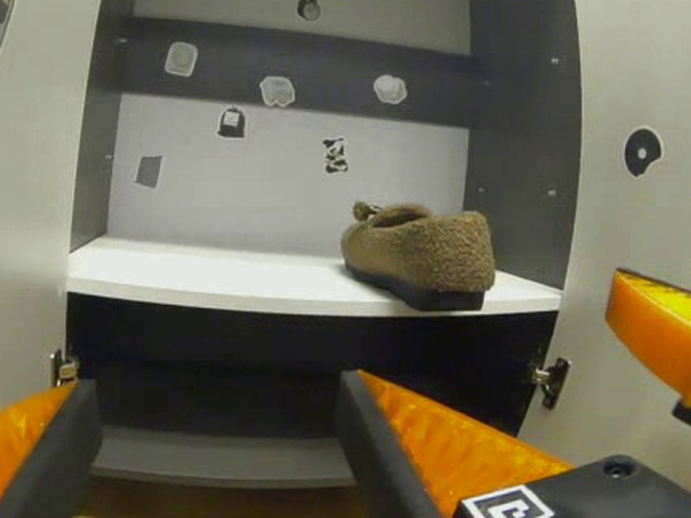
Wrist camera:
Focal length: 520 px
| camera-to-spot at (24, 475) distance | 0.090 m |
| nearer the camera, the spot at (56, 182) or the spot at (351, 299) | the spot at (56, 182) |
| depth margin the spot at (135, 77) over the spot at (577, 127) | 0.139 m |
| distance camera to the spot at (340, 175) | 0.745 m |
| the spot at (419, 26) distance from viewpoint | 0.711 m |
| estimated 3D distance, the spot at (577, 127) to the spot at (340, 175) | 0.365 m |
